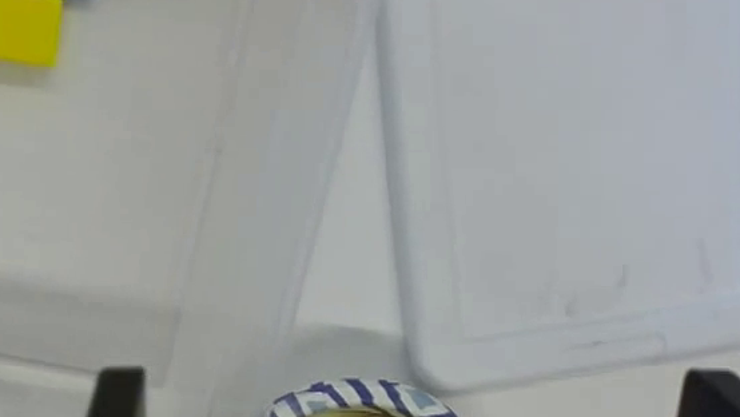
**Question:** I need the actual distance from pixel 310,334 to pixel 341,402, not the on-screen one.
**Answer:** It comes to 4 centimeters.

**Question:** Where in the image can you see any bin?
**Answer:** 38,199

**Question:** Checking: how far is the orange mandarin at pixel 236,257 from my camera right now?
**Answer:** This image doesn't seem to have an orange mandarin in it.

